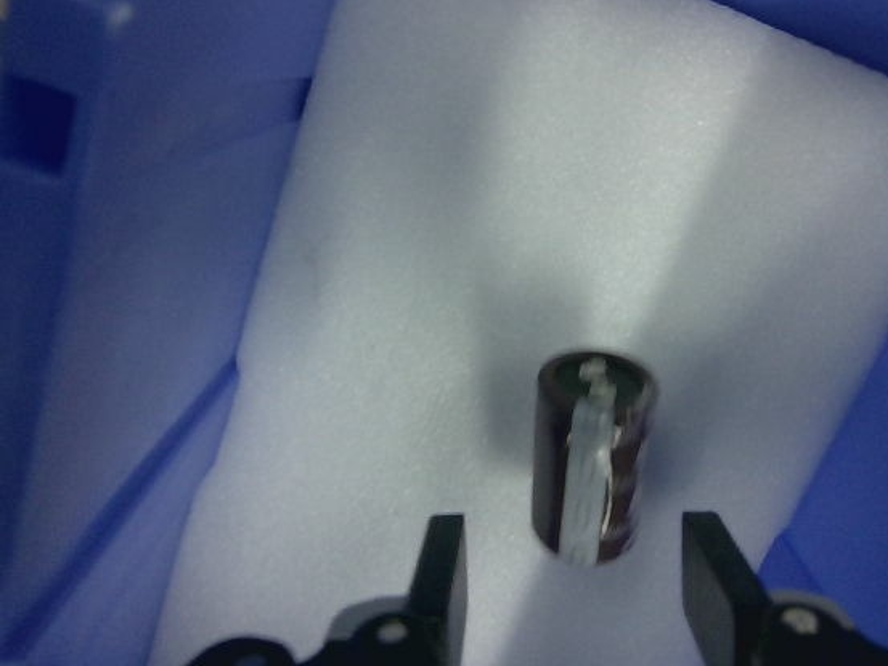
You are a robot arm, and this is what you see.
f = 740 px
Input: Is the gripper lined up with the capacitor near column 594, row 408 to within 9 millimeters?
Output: no
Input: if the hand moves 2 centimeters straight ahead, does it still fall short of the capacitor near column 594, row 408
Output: yes
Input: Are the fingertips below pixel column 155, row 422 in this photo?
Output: yes
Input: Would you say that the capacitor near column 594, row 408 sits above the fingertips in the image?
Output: yes
